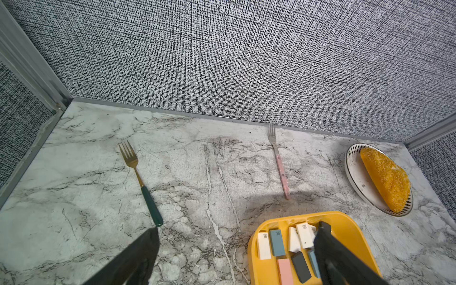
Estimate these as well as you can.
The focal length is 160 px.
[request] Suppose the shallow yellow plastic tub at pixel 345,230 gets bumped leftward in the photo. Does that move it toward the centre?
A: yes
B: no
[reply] A
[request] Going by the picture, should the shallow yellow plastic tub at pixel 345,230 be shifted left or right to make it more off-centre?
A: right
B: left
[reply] A
